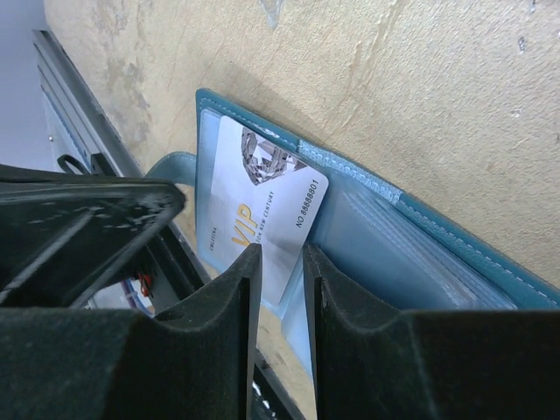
**Tell me how far into the scene the point at 134,207 sits, measured from the camera. No need to be exact.**
about 14 centimeters

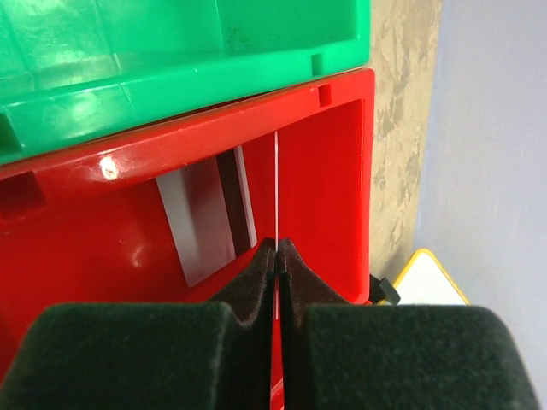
**Tell me how far into the scene the point at 145,50 sits, measured from the camera. No need to be exact.**
about 14 centimeters

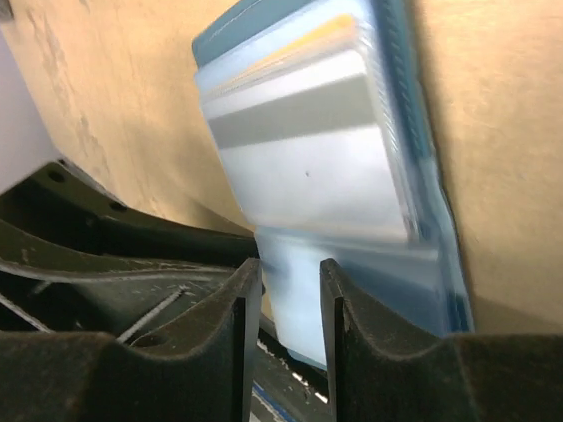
**Tell me how far into the scene the point at 492,182 sits, measured from the camera. No need to be exact.**
about 9 centimeters

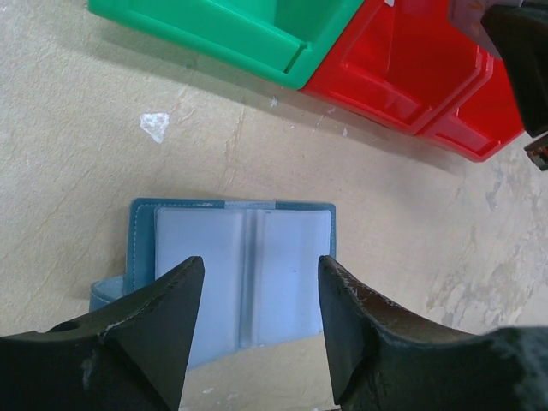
**Tell me how far into the scene the point at 487,67 sits, measured from the camera. No need to be exact.**
about 23 centimeters

